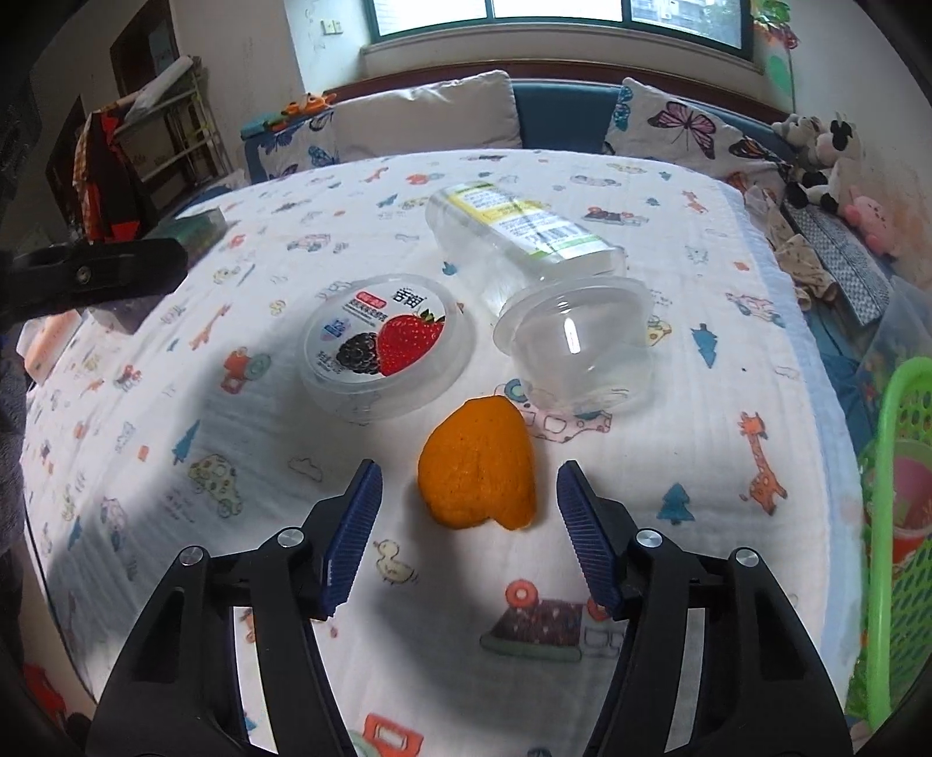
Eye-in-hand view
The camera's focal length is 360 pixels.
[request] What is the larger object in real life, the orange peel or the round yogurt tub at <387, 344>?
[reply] The round yogurt tub.
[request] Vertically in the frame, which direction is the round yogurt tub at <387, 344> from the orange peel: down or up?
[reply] Up.
